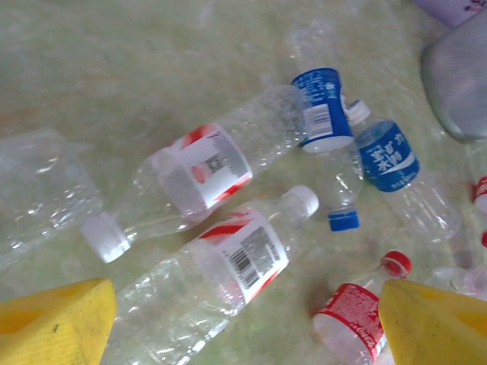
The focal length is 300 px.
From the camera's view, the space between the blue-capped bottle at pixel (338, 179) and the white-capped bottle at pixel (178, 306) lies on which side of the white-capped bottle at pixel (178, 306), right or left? right
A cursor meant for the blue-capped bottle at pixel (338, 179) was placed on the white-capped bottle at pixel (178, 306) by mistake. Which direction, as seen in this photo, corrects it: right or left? right
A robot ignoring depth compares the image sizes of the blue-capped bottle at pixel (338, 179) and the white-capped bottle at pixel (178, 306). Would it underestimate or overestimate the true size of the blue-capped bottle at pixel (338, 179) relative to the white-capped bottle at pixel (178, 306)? underestimate
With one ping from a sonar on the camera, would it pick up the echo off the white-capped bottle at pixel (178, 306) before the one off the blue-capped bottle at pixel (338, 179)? yes
